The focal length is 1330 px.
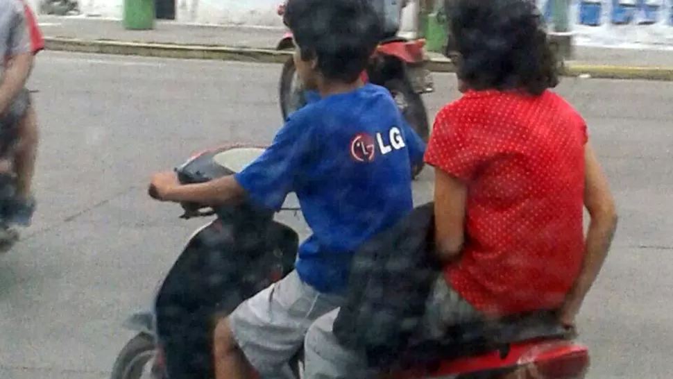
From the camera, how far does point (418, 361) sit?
2.99m

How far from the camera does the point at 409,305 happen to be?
115 inches

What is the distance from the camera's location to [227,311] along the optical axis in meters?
3.60

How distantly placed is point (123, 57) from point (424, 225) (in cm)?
1489

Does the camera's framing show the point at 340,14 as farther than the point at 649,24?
No

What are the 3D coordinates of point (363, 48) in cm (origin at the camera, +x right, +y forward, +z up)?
(6, 312, 33)

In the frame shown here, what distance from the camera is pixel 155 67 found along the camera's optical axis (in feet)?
52.9

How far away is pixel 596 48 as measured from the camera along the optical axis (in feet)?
61.5

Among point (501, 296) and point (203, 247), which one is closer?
point (501, 296)

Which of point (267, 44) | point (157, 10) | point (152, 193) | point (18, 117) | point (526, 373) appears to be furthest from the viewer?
point (157, 10)

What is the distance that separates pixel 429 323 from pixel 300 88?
6.33 meters

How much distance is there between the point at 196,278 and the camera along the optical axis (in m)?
3.58

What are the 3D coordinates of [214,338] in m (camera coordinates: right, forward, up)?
(-0.32, 3.51, -0.39)

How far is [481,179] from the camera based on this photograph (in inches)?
113

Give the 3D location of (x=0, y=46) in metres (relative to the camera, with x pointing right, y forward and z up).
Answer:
(-1.48, 5.82, 0.63)

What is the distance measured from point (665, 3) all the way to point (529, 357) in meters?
17.0

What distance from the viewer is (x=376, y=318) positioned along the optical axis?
291cm

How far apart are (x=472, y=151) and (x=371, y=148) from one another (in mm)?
374

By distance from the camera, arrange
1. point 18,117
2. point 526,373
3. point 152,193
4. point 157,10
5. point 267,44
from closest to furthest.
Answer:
point 526,373
point 152,193
point 18,117
point 267,44
point 157,10

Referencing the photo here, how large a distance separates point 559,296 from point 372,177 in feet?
1.74

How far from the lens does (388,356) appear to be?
2.99 m

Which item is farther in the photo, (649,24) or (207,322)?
(649,24)

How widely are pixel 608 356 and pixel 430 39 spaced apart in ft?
40.0
